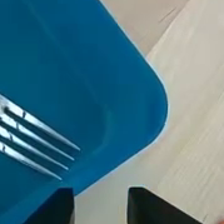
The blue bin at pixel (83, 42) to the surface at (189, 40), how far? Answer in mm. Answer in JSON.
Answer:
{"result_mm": 70}
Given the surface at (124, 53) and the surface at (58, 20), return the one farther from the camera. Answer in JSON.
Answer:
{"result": "surface at (58, 20)"}
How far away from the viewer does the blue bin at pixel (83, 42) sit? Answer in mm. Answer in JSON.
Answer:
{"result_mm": 208}
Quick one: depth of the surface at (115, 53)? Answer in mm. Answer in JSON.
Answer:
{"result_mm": 180}
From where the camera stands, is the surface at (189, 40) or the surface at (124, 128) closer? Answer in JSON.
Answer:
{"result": "surface at (124, 128)"}
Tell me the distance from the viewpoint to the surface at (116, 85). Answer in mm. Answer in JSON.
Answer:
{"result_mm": 203}
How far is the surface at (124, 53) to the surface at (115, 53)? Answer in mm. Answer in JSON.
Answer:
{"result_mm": 9}
